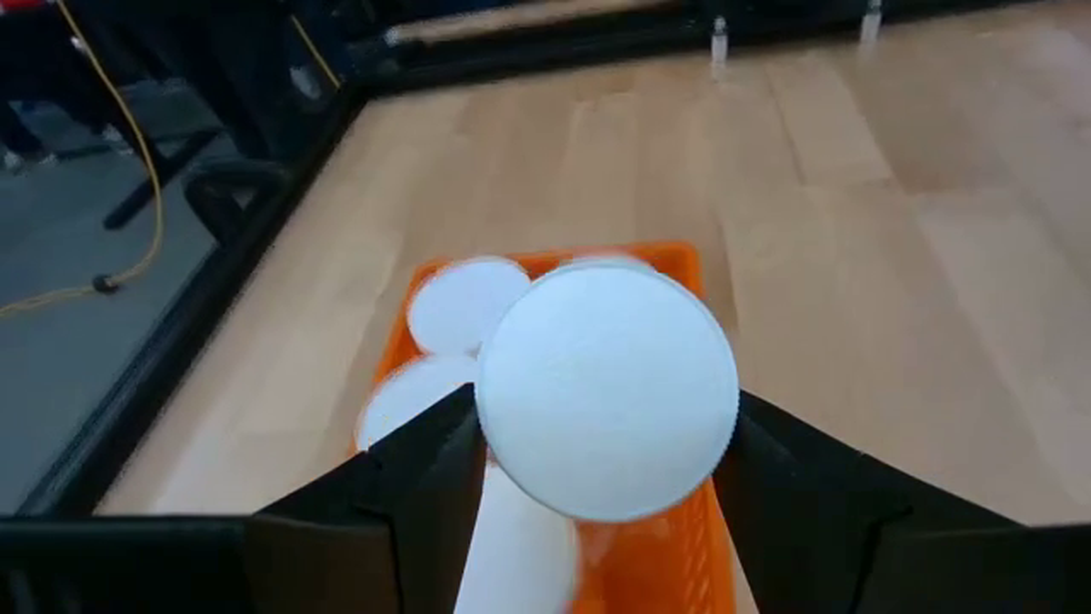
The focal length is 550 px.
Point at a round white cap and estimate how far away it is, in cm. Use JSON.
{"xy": [607, 377], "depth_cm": 10.0}
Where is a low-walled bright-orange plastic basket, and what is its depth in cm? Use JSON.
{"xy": [660, 572], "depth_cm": 17.9}
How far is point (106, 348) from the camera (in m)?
1.68
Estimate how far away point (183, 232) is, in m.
2.07
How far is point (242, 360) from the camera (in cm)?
29.7
